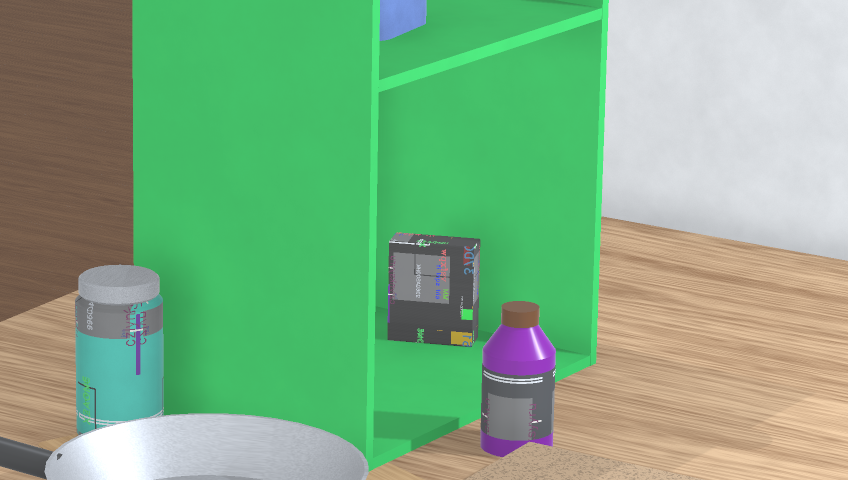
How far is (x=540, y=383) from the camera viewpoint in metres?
2.701

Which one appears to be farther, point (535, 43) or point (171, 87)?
point (535, 43)

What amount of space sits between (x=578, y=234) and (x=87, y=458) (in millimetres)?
520

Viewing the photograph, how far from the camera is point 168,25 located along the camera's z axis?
2.686 metres

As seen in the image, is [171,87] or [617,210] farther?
[617,210]

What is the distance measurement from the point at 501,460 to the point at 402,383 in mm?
228

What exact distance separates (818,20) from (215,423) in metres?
0.834

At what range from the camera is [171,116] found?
8.876 ft

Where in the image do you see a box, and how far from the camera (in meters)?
(433, 289), 2.939 meters

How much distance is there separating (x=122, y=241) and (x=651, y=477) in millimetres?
3367

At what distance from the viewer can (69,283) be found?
566.8 centimetres

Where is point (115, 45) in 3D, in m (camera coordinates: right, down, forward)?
(-0.654, -0.412, 7.291)

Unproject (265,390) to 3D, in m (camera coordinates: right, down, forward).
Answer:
(-0.125, 0.119, 2.714)

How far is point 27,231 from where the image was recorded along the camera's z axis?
5952mm

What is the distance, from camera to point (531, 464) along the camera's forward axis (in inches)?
103.82

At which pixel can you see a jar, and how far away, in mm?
(118, 346), 2686 mm

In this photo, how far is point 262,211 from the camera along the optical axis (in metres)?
2.674

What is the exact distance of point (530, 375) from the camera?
2.695m
